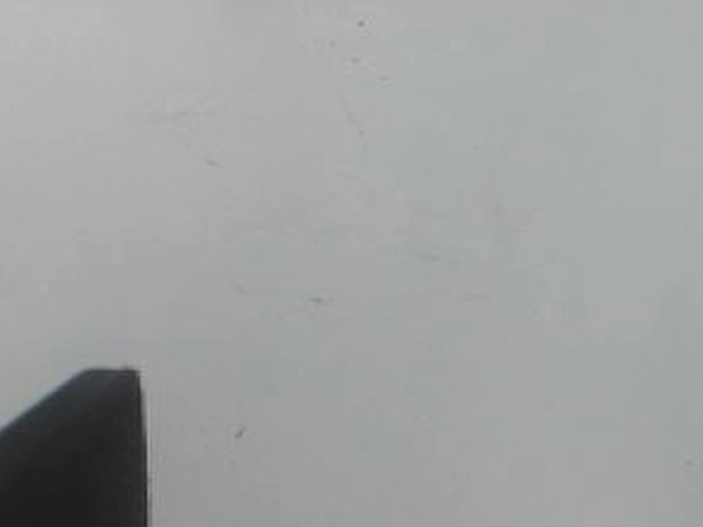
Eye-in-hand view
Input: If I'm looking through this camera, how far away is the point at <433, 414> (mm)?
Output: Around 398 millimetres
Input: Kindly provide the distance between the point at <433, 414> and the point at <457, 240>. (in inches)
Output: Around 2.8 inches
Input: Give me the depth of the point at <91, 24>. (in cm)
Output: Around 53.6 centimetres
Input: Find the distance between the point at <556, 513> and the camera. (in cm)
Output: Around 37.2 centimetres
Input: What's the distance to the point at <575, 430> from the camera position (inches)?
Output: Around 15.2 inches
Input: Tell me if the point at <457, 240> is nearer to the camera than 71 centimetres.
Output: Yes
